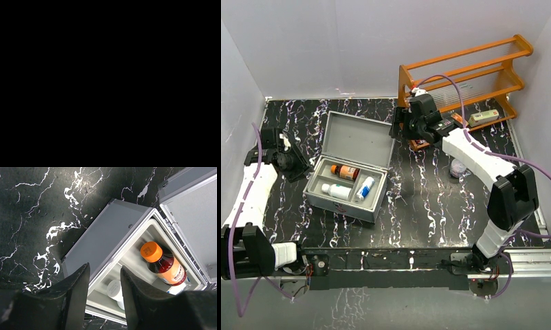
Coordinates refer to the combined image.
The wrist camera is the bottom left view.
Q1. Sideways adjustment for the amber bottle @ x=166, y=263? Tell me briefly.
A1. It's 9.2cm to the right.

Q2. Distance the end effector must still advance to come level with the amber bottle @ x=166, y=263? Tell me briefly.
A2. The amber bottle @ x=166, y=263 is 3.1cm ahead.

